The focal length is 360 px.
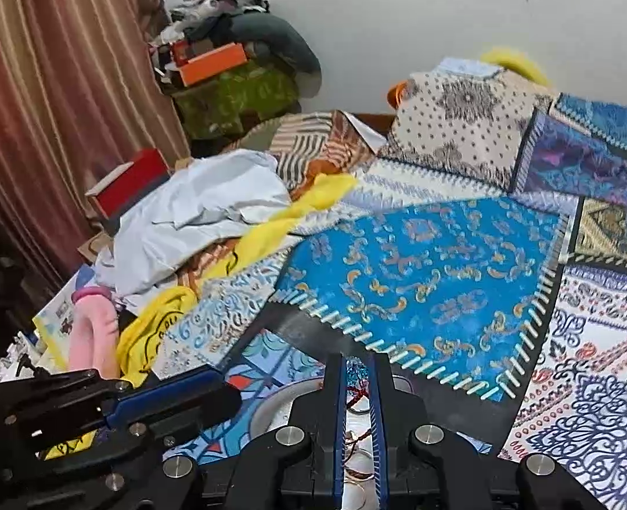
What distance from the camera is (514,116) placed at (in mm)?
476

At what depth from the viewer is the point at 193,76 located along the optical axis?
51.03 inches

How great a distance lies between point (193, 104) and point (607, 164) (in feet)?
5.239

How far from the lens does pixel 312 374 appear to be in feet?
0.806

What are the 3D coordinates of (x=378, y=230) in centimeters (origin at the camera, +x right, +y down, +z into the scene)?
(5.9, -2.3, 32.3)

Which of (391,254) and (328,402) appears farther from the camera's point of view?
(391,254)

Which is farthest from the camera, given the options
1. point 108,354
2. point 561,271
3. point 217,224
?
point 217,224

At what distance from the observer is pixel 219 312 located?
1.109 feet

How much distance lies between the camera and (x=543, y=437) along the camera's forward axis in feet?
0.501

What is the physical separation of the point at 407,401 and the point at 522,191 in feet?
1.539

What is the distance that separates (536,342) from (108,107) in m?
1.856

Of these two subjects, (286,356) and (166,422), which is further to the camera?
(286,356)

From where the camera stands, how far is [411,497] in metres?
0.060

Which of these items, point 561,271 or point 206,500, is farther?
point 561,271

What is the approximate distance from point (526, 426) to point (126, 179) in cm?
118.8

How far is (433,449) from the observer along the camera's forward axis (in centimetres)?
6.8

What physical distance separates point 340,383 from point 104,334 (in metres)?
0.601

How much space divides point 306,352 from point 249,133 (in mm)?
1067

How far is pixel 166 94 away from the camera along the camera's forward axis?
1.529 meters

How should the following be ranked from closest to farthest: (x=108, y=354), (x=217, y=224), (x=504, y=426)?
(x=504, y=426)
(x=108, y=354)
(x=217, y=224)

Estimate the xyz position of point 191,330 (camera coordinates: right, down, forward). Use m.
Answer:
(-0.125, 0.075, 0.347)

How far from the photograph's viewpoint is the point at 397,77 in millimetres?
1399

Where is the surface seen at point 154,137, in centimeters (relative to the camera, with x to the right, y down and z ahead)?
(-80.9, -59.1, 161.6)
